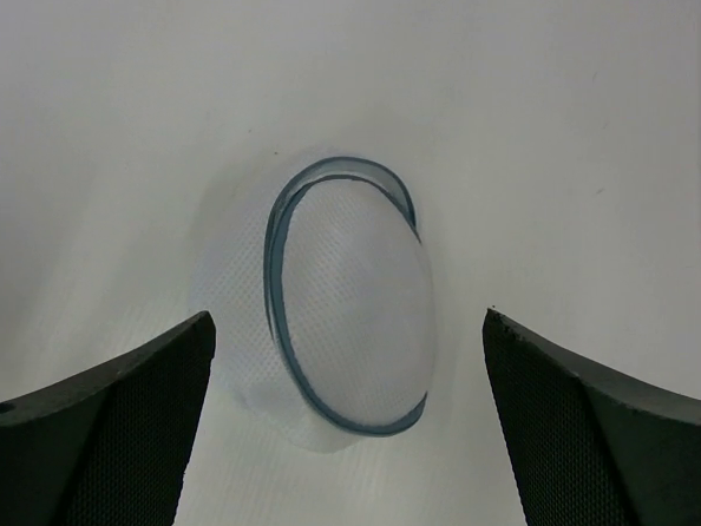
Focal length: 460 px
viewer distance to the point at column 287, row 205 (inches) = 10.7
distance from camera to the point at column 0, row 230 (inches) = 13.1
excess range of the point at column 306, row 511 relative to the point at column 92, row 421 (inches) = 9.1
